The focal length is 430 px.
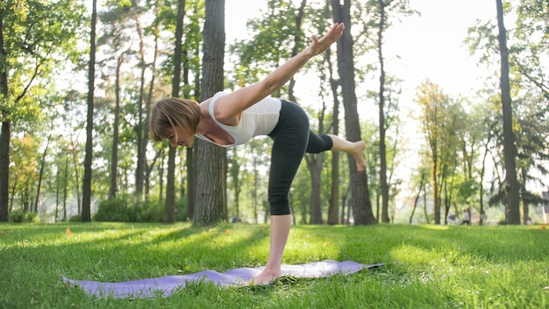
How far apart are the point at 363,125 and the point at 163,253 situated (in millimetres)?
37306

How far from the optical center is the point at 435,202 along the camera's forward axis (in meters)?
29.4

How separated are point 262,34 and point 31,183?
31698 mm

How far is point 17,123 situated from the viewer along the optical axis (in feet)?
73.2

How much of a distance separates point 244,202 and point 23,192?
28.5 metres

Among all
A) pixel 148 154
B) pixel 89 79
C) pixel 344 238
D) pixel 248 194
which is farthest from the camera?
pixel 248 194

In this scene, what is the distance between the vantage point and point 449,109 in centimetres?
2992

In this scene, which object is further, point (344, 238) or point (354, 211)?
point (354, 211)

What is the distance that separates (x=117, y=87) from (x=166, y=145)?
435 centimetres

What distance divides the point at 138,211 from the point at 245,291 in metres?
19.8

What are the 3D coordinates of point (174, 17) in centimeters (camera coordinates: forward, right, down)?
(1794, -417, -566)

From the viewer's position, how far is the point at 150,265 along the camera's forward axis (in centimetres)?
415

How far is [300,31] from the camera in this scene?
17094mm

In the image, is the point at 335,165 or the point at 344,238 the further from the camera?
the point at 335,165

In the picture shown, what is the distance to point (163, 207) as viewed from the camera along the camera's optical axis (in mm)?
21922

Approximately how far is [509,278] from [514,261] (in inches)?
67.1

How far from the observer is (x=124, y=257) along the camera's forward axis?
4.39 m

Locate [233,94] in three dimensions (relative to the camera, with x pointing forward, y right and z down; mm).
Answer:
(3141, -297, -437)

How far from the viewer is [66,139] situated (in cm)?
3709

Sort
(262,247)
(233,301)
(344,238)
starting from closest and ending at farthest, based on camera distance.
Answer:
(233,301) → (262,247) → (344,238)

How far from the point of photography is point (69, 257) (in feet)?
14.2

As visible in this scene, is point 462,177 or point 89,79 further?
point 462,177

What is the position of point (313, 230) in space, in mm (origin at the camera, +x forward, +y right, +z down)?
(10148, 917, 1782)
